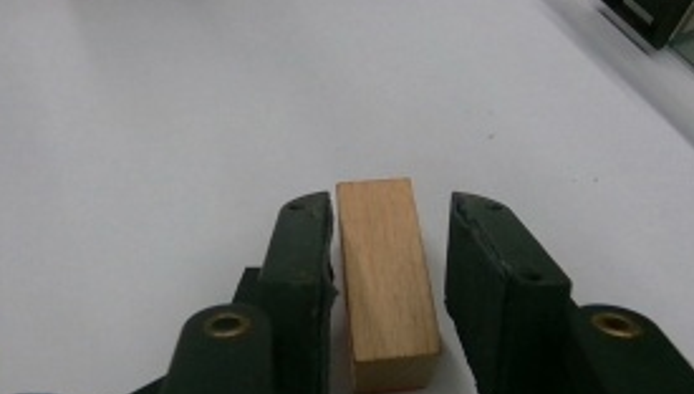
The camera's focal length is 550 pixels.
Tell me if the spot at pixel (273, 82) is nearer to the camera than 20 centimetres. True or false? True.
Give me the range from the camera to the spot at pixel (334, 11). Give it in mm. 174 millimetres.
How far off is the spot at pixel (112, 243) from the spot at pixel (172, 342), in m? 0.030 metres.
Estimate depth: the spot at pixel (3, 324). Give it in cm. 11.7 centimetres.
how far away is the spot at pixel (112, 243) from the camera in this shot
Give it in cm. 12.8 centimetres.
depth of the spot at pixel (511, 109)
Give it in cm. 15.2 centimetres.
